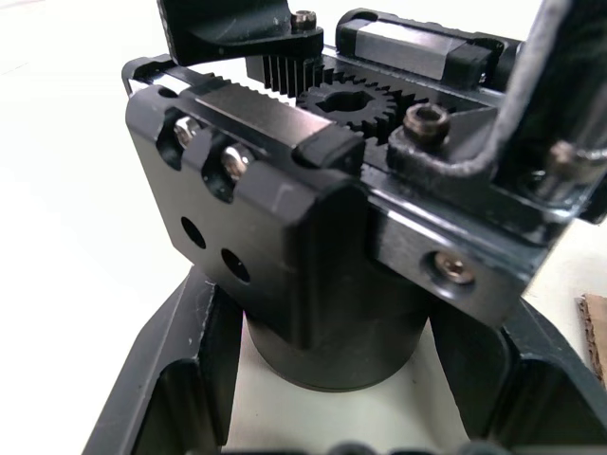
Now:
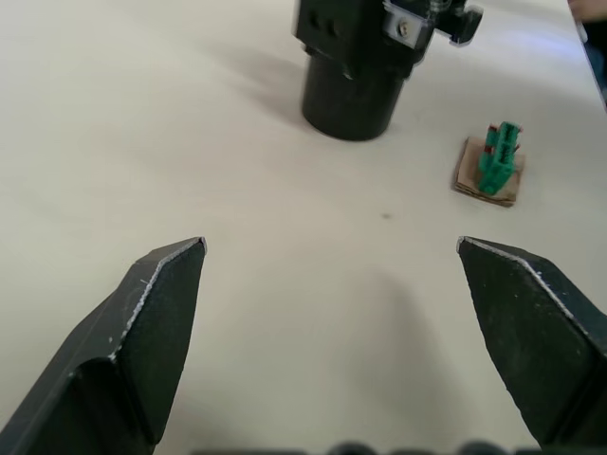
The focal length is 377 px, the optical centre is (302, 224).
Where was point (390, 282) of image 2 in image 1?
out of view
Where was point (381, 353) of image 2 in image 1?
out of view
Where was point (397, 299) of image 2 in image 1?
out of view
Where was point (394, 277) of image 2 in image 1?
out of view
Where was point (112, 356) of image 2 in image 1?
on the gripper
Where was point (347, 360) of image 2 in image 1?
out of view
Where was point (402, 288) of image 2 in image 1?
out of view
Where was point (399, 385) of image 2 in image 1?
out of view
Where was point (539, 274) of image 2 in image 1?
on the gripper
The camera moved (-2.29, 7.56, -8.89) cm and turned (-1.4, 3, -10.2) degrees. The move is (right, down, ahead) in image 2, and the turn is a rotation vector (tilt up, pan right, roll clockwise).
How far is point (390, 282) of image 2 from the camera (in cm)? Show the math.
In image 1: out of view, so can't triangulate
Estimated depth ≈ 12.4 cm
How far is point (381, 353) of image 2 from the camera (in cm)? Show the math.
In image 1: out of view, so can't triangulate
Estimated depth ≈ 10.8 cm
